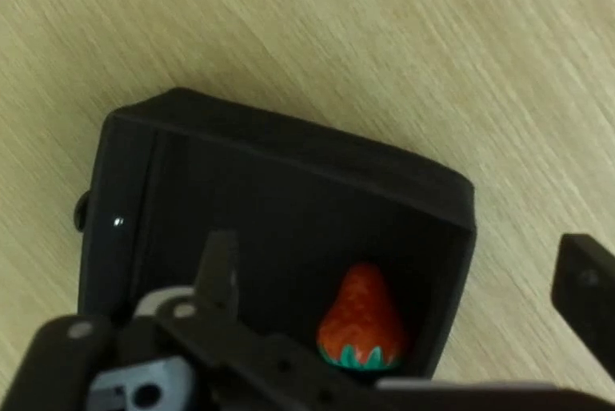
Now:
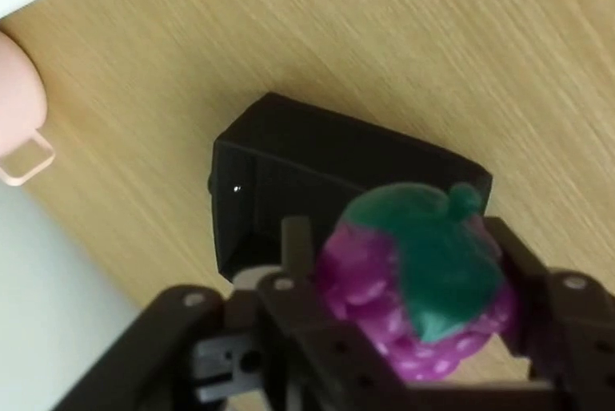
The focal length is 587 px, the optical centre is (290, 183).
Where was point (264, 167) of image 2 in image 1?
[155, 198]
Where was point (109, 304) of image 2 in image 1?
out of view
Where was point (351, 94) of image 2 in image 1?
[293, 82]
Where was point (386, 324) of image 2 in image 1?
moved
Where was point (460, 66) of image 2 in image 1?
[442, 35]
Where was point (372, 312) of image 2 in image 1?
moved
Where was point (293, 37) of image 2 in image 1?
[221, 4]
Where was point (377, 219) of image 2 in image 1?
moved
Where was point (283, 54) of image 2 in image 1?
[203, 30]
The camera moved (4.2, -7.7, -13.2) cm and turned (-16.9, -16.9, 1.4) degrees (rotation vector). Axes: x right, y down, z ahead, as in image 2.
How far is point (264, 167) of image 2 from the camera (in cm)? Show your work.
In image 1: (155, 198)
Lens distortion: small
Without the rotation = (155, 198) rotated by (16.9, 16.9, -1.4) degrees = (328, 23)
Disparity in y = 23 - 167 = -144 px
Pixels from centre = 23 - 183 = -160 px
Depth = (focal length × move down - pixels from centre × move ahead) / disparity = (587 × (-7.7) - (-160) × (-13.2)) / (-144) = (-4519.9 - 2112) / (-144) = -6631.9 / (-144) = 46.1 cm
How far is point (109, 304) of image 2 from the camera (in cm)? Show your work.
In image 1: out of view, so can't triangulate
Estimated depth ≈ 73.0 cm
